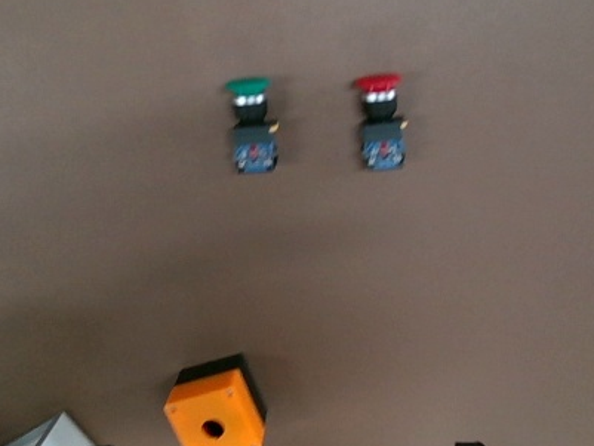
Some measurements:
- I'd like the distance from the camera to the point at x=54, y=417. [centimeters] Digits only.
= 62.7
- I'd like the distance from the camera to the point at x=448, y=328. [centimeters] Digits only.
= 56.8
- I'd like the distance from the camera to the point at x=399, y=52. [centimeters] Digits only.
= 49.0
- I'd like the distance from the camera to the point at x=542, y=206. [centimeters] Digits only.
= 52.3
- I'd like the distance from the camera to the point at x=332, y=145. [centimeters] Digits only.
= 51.9
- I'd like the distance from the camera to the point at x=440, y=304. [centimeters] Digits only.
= 56.0
